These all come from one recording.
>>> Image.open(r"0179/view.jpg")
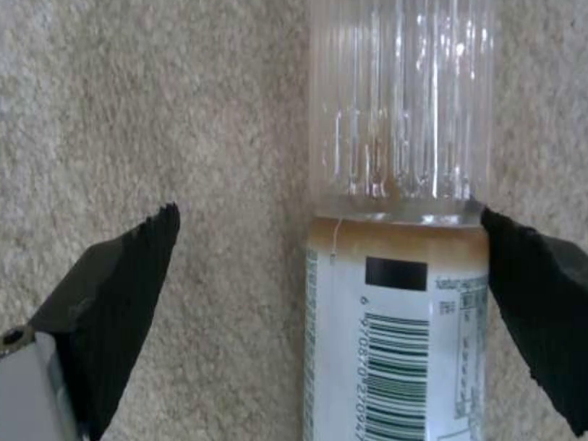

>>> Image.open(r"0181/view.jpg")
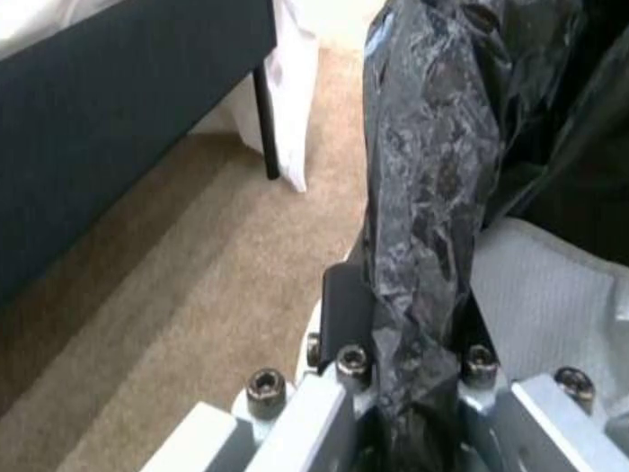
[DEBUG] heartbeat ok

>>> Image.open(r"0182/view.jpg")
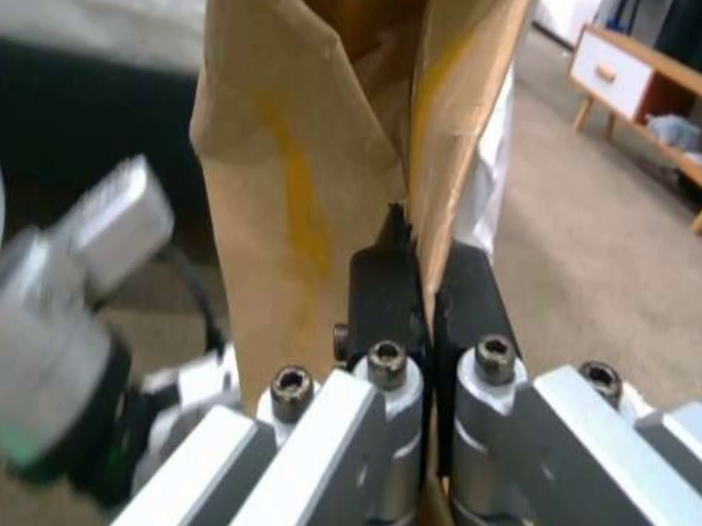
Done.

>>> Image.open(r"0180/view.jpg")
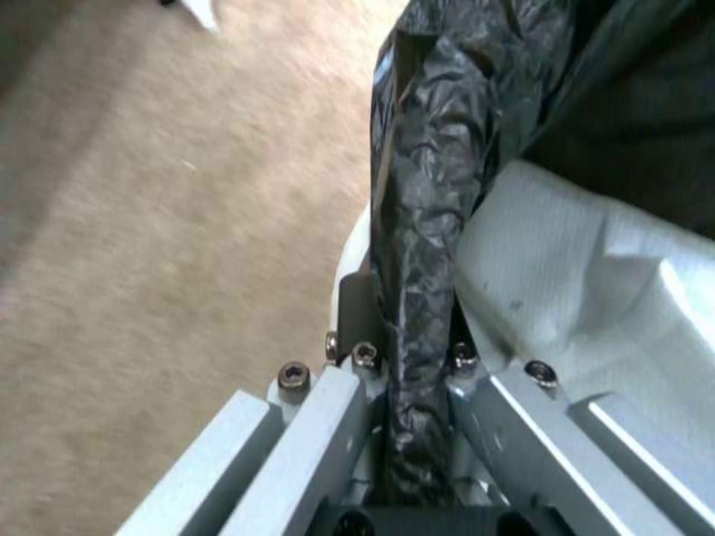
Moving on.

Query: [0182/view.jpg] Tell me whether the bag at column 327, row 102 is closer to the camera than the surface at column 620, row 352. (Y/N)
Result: Y
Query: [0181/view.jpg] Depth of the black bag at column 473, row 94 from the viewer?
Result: 10.1 cm
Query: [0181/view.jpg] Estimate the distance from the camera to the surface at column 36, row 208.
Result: 45.6 cm
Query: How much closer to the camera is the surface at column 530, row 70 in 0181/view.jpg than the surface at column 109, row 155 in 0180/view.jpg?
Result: 31.1 cm
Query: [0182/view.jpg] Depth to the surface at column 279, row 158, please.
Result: 13.6 cm
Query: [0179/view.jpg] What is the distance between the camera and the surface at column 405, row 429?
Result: 8.4 cm
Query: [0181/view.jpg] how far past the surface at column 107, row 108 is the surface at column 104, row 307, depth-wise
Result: 19.7 cm
